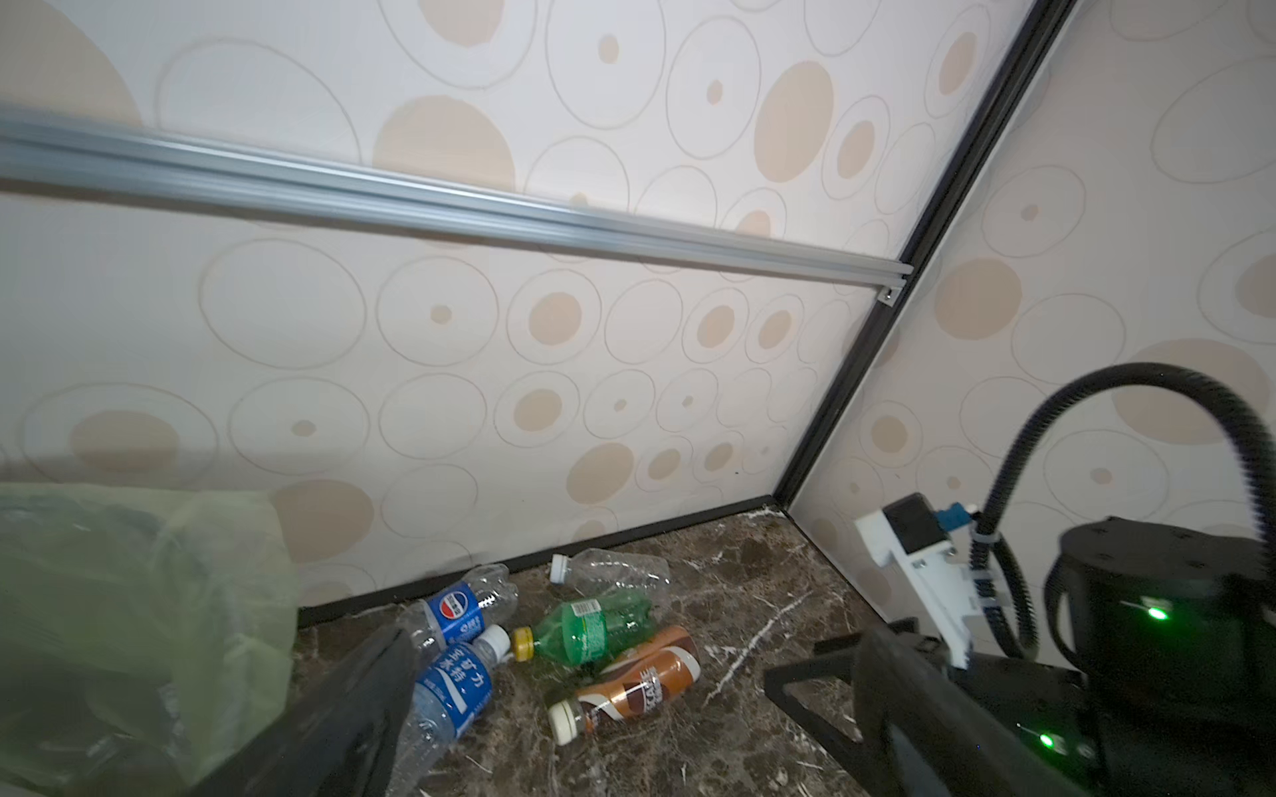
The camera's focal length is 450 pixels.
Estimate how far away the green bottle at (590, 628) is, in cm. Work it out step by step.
True size ≈ 15.6 cm
Edges: (514, 650), (649, 613)
Apparent size = √((649 − 514)² + (650 − 613)²) = 140 px
Depth = focal length × true size / apparent size = 450 × 15.6 / 140 = 50.1 cm
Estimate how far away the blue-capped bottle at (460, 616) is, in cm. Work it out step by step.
True size ≈ 5.7 cm
Edges: (444, 589), (473, 638)
Apparent size = √((473 − 444)² + (638 − 589)²) = 57 px
Depth = focal length × true size / apparent size = 450 × 5.7 / 57 = 45.0 cm
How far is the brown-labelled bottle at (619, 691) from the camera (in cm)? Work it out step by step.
True size ≈ 16.5 cm
Edges: (553, 731), (696, 647)
Apparent size = √((696 − 553)² + (731 − 647)²) = 166 px
Depth = focal length × true size / apparent size = 450 × 16.5 / 166 = 44.7 cm
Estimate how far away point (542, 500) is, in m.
0.61
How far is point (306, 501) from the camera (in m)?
0.45
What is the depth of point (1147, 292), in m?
0.49
